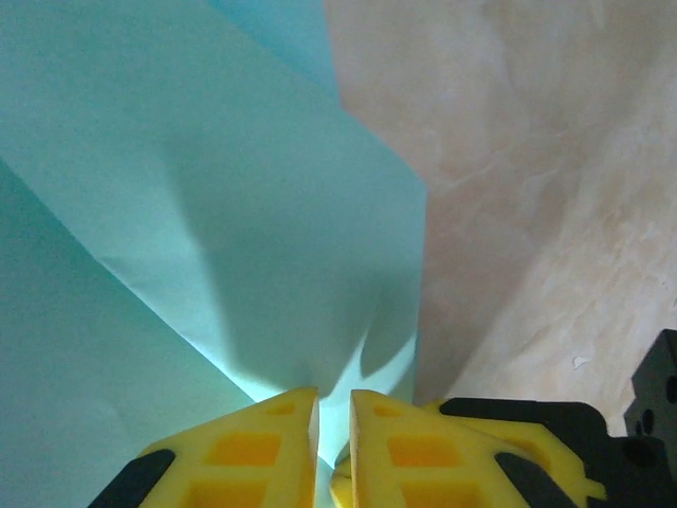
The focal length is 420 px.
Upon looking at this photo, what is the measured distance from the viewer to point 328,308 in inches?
4.03

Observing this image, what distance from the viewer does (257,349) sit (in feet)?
0.312

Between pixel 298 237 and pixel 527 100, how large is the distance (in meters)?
0.088

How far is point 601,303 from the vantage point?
194 millimetres

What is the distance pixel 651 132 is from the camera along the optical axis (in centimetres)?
18.1

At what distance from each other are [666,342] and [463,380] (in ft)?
0.201

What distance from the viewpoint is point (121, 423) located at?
0.083m

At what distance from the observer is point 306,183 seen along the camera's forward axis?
0.092 m

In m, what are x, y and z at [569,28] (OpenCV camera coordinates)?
(0.076, -0.073, 0.131)

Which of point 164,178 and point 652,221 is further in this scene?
point 652,221

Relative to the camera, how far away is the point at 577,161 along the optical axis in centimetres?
15.3

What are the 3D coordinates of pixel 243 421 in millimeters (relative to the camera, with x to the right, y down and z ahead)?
(-16, 29, 74)

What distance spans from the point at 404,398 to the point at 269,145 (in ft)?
0.281

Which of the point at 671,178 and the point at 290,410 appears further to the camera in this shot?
the point at 671,178

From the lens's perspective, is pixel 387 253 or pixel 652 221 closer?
pixel 387 253

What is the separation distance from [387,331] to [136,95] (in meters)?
0.082

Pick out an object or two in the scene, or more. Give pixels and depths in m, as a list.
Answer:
- table (529, 159): 0.136 m
- paper (211, 212): 0.082 m

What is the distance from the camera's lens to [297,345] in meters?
0.100
